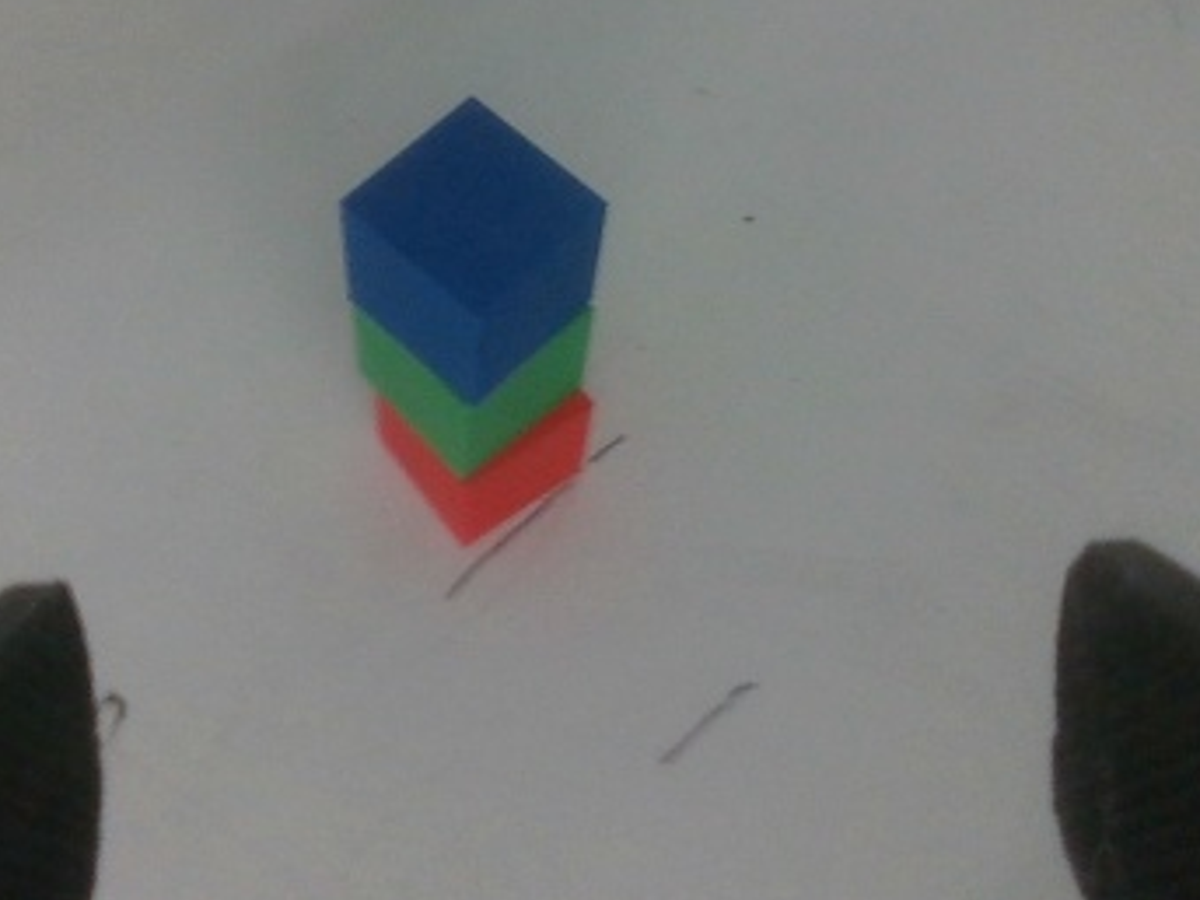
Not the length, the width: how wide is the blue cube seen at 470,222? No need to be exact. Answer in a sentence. The span of the blue cube seen at 470,222 from edge to edge is 6 centimeters.
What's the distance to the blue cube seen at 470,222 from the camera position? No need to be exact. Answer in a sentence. The camera is separated from the blue cube seen at 470,222 by 40 centimeters.
